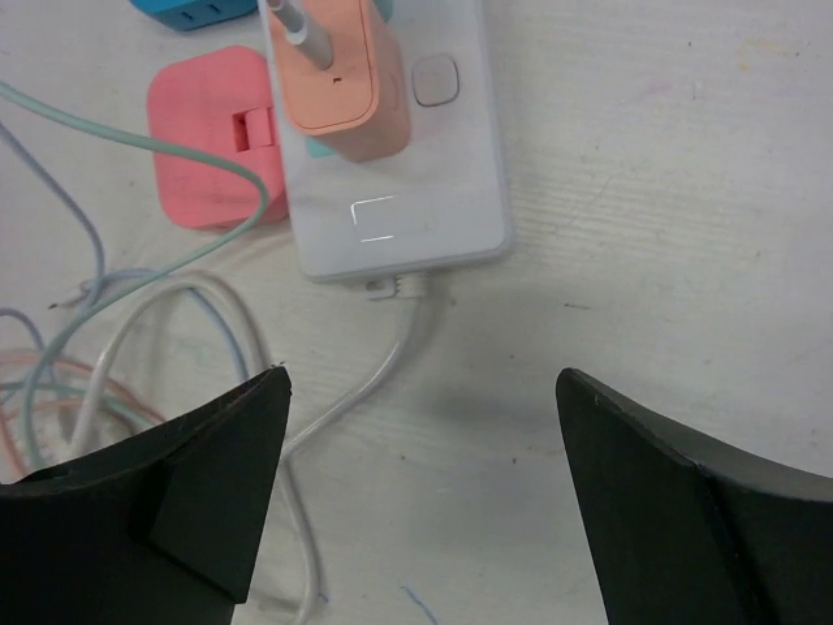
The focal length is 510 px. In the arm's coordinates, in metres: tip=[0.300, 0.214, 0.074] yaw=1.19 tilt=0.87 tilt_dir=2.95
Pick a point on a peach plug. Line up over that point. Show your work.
Peach plug: pixel (341, 78)
Going straight down, the gripper lands at: (456, 361)
Error right in the picture ≈ -0.017 m
Error up in the picture ≈ 0.081 m
Picture right, in the arm's axes = (cos(yaw), sin(yaw)) = (cos(1.19), sin(1.19)) = (0.372, 0.928)
Picture up, in the arm's axes = (-sin(yaw), cos(yaw)) = (-0.928, 0.372)
Move = error right · picture right + error up · picture up = -0.017 · (0.372, 0.928) + 0.081 · (-0.928, 0.372) = (-0.081, 0.014) m
Target = tip + move = (0.300, 0.214) + (-0.081, 0.014) = (0.219, 0.228) m
Length of the move = √((-0.081)² + 0.014²) = 0.082 m
Lined up already (within 0.02 m)? 0.082 ≥ 0.02, so no
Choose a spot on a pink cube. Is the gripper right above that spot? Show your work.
Pink cube: pixel (215, 137)
Going straight down, the gripper lands at: (456, 361)
Error right in the picture ≈ -0.090 m
Error up in the picture ≈ 0.088 m
Picture right, in the arm's axes = (cos(yaw), sin(yaw)) = (cos(1.19), sin(1.19)) = (0.372, 0.928)
Picture up, in the arm's axes = (-sin(yaw), cos(yaw)) = (-0.928, 0.372)
Move = error right · picture right + error up · picture up = -0.090 · (0.372, 0.928) + 0.088 · (-0.928, 0.372) = (-0.115, -0.051) m
Target = tip + move = (0.300, 0.214) + (-0.115, -0.051) = (0.185, 0.163) m
Length of the move = √((-0.115)² + (-0.051)²) = 0.126 m
Lined up (within 0.02 m)? 0.126 ≥ 0.02, so no
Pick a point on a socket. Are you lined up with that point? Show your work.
Socket: pixel (404, 208)
Going straight down, the gripper lands at: (456, 361)
Error right in the picture ≈ -0.012 m
Error up in the picture ≈ 0.055 m
Picture right, in the arm's axes = (cos(yaw), sin(yaw)) = (cos(1.19), sin(1.19)) = (0.372, 0.928)
Picture up, in the arm's axes = (-sin(yaw), cos(yaw)) = (-0.928, 0.372)
Move = error right · picture right + error up · picture up = -0.012 · (0.372, 0.928) + 0.055 · (-0.928, 0.372) = (-0.056, 0.009) m
Target = tip + move = (0.300, 0.214) + (-0.056, 0.009) = (0.244, 0.223) m
Length of the move = √((-0.056)² + 0.009²) = 0.057 m
Lined up (within 0.02 m)? 0.057 ≥ 0.02, so no
